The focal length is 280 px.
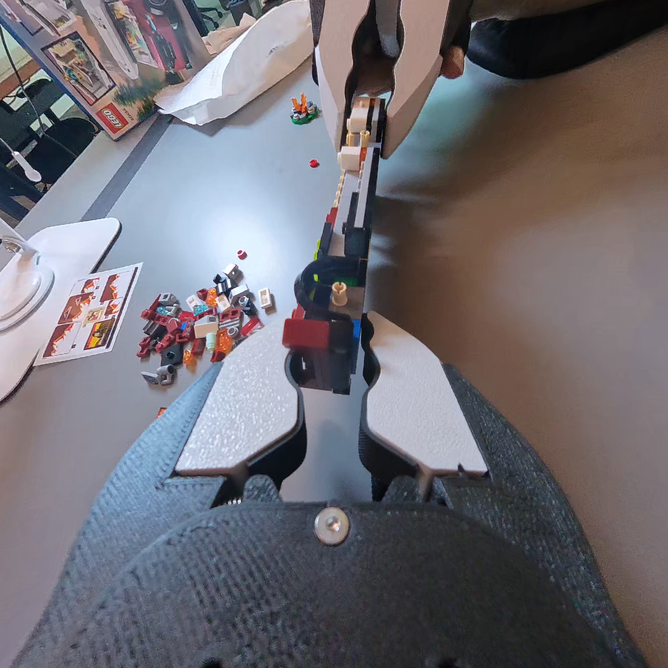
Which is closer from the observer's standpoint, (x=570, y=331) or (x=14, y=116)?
(x=570, y=331)

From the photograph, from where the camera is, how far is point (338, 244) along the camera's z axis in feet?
0.385

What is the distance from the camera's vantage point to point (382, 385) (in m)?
0.085

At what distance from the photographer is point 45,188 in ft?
5.387

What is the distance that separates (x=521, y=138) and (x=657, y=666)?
286 millimetres

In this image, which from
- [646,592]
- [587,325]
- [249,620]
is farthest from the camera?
[587,325]

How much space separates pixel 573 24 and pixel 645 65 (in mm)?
64

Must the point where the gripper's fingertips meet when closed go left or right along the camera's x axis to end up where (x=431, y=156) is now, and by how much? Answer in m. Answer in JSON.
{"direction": "right", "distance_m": 0.082}

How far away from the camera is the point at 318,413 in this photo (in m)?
0.161

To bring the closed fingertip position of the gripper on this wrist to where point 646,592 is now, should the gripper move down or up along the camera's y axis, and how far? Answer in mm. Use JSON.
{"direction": "down", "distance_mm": 100}

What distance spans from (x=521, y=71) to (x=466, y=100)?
0.146 ft

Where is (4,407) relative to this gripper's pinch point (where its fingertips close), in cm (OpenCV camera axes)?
(-27.8, 7.1, 9.2)

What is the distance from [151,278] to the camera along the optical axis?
26.3 cm

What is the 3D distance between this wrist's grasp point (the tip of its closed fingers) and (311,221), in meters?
0.129

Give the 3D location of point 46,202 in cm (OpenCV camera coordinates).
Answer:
(-43.8, -20.1, 42.7)

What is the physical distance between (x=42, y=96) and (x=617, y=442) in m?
2.387

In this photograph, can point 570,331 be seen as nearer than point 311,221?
Yes

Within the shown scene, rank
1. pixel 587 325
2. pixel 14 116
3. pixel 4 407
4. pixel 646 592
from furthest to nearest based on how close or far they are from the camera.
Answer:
pixel 14 116, pixel 4 407, pixel 587 325, pixel 646 592

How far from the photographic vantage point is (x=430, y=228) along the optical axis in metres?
0.199

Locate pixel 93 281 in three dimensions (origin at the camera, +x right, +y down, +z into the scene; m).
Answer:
(-0.243, -0.052, 0.283)

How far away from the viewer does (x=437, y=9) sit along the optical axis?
0.153 metres

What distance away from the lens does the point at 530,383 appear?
0.138 meters

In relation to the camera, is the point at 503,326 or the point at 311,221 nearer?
the point at 503,326

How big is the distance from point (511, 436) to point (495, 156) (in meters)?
0.228

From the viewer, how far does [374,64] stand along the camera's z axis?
19.9 cm

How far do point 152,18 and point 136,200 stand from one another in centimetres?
31.2

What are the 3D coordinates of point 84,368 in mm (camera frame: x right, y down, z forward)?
(-206, 28, 232)
